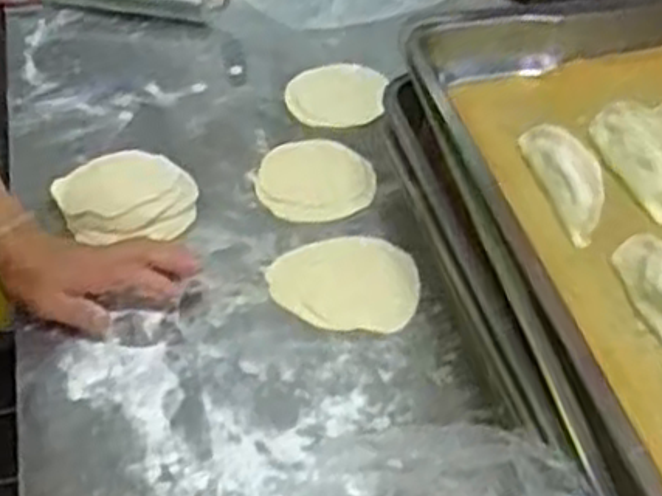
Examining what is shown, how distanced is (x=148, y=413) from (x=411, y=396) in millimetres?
190

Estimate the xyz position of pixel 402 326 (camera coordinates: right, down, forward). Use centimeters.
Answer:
(5.5, 6.0, 82.6)

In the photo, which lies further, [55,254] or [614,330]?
[55,254]

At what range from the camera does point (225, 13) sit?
1160 millimetres

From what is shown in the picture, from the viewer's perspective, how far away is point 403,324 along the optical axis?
0.829m

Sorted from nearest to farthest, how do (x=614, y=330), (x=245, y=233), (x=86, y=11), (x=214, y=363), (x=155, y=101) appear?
(x=614, y=330), (x=214, y=363), (x=245, y=233), (x=155, y=101), (x=86, y=11)

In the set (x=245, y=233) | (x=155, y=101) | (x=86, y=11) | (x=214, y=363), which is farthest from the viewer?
(x=86, y=11)

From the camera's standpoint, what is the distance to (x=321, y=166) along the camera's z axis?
0.978m

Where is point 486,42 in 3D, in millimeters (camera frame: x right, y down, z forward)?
(129, -172, 890)

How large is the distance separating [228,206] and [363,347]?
0.210 meters

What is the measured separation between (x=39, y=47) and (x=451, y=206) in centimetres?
52.7

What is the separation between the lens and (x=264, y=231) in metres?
0.916

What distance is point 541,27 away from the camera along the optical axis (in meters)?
0.898

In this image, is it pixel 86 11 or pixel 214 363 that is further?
pixel 86 11

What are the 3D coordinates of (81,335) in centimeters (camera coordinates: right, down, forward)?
(-19.1, 6.7, 81.3)

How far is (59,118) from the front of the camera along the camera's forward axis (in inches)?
40.95

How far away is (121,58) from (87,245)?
32.3 centimetres

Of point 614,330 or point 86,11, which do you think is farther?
point 86,11

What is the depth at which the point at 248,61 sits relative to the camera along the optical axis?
1.100 m

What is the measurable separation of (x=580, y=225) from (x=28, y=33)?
69.4 cm

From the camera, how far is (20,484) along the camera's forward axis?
721mm

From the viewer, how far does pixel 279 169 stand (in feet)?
3.206

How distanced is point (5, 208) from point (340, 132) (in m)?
0.334
